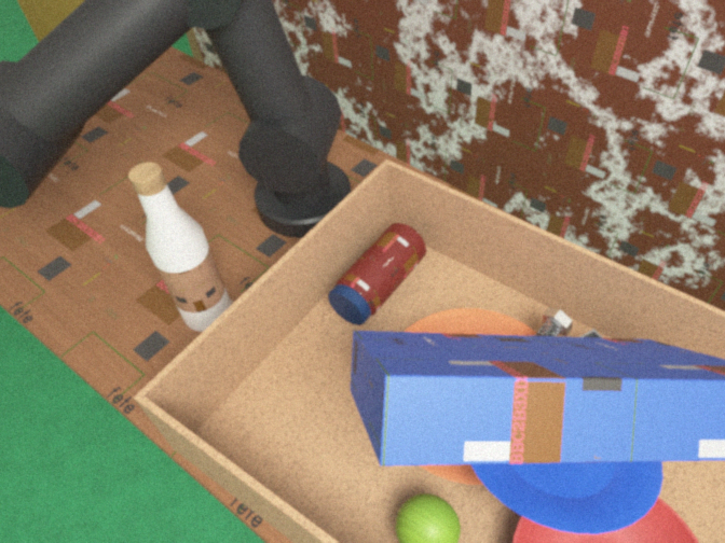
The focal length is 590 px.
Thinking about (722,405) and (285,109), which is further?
(285,109)

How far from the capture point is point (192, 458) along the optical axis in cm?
60.0

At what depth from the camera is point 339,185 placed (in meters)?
0.843

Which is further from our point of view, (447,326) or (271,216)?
(271,216)

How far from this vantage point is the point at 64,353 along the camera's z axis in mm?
733

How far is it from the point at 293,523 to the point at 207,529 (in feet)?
3.093

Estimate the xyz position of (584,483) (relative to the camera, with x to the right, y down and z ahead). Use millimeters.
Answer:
(208, 199, 537)

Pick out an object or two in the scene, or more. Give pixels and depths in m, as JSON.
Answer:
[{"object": "box", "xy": [566, 401], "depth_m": 0.372}, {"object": "jar", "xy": [377, 274], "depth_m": 0.704}, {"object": "bottle", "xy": [179, 251], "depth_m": 0.632}]

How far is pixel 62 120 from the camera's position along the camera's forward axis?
62.4cm

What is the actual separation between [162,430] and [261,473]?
0.109 meters

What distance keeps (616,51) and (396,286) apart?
1.384ft

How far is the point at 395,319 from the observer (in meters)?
0.731

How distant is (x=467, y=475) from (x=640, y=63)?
21.98 inches

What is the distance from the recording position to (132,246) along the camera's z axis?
83.9cm

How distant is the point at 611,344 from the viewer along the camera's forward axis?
0.536m

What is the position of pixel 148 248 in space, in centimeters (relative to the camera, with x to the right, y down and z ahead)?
(-22.5, -2.4, 64.1)

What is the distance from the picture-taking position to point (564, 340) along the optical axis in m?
0.543
